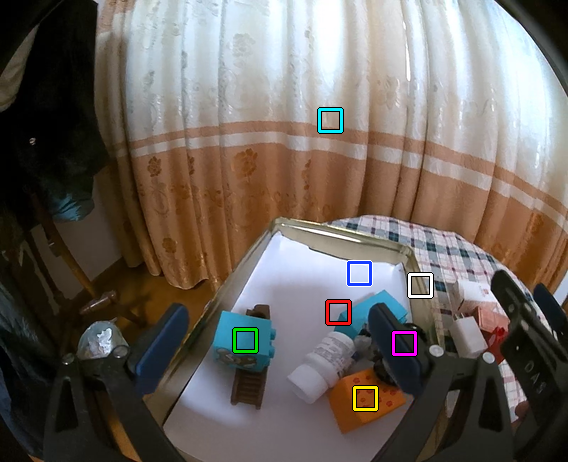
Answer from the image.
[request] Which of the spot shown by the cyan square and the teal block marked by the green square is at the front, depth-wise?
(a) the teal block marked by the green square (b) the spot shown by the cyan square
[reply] (a) the teal block marked by the green square
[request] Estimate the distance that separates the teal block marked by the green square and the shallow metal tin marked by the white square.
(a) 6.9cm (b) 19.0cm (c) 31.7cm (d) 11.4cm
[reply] (b) 19.0cm
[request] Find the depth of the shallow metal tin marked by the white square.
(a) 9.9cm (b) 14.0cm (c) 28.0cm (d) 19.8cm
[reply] (d) 19.8cm
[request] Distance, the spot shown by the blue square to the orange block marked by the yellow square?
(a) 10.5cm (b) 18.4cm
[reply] (b) 18.4cm
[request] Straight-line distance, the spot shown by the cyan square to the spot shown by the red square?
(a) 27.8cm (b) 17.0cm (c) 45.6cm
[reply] (c) 45.6cm
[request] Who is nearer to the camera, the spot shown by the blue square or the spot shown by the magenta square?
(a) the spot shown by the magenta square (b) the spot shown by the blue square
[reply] (a) the spot shown by the magenta square
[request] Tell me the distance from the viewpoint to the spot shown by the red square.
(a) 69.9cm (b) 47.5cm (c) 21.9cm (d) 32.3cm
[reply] (c) 21.9cm
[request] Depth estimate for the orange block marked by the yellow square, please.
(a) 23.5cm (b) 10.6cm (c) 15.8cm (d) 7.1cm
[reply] (b) 10.6cm
